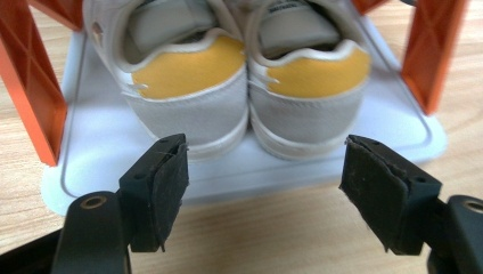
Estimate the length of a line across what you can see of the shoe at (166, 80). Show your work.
Real size ≈ 5.6 cm
Edges: (115, 80), (246, 80)
Size in pixels = 246 - 115 = 131 px
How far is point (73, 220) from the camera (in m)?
0.055
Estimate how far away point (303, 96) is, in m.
0.101
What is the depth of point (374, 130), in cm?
15.9
